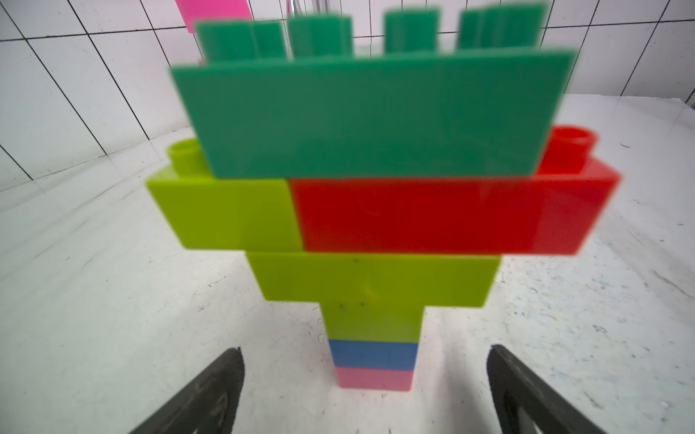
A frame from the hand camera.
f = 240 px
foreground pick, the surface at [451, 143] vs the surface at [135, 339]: the surface at [451, 143]
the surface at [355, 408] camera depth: 9.5 centimeters
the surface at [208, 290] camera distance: 14.3 centimeters
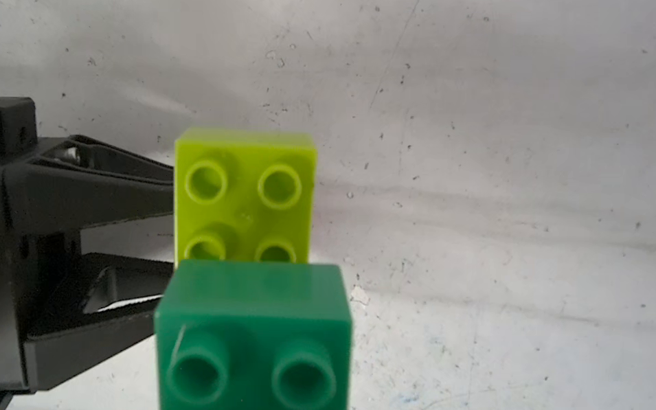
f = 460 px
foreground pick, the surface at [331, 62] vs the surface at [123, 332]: the surface at [123, 332]
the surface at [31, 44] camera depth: 19.2 centimeters
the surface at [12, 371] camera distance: 14.0 centimeters
